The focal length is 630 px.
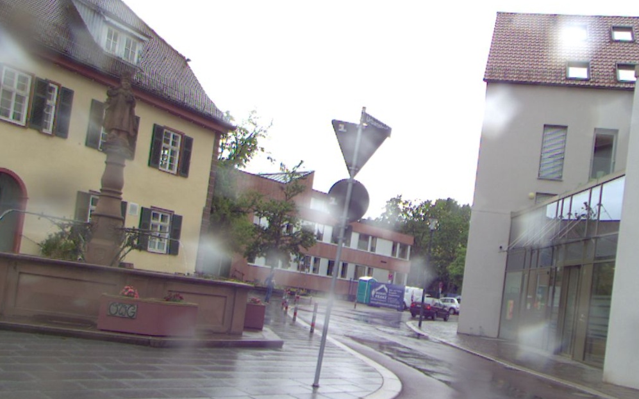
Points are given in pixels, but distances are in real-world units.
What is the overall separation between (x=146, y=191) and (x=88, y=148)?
2807 millimetres

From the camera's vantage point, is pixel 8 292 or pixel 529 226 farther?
pixel 529 226

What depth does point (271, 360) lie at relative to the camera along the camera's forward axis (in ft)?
33.2

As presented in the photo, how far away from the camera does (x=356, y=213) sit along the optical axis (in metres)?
8.64

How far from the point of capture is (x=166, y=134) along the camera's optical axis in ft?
83.5

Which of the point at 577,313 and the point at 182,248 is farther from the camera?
the point at 182,248

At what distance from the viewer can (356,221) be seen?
8639 millimetres

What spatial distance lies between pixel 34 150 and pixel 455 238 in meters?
59.0

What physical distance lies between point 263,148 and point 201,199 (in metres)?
12.7

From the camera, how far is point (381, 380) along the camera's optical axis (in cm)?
963

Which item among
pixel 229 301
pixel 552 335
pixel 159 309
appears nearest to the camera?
pixel 159 309

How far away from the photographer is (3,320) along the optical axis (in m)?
9.59

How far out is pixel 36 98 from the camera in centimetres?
2090

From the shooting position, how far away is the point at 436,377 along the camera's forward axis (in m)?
11.4

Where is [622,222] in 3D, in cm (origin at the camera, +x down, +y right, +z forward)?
(52, 716, 1458)

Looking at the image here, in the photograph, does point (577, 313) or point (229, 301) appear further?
point (577, 313)

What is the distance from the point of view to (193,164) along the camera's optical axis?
1036 inches

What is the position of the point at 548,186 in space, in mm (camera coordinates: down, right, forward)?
(-520, 9852, 26880)

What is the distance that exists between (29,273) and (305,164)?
35337 millimetres

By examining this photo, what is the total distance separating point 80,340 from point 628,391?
11.5 metres

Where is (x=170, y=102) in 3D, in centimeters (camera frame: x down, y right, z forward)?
(-343, -553, 2453)

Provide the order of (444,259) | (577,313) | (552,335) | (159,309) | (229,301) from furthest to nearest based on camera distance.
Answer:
(444,259)
(552,335)
(577,313)
(229,301)
(159,309)

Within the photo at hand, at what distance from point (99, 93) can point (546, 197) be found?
1818 cm
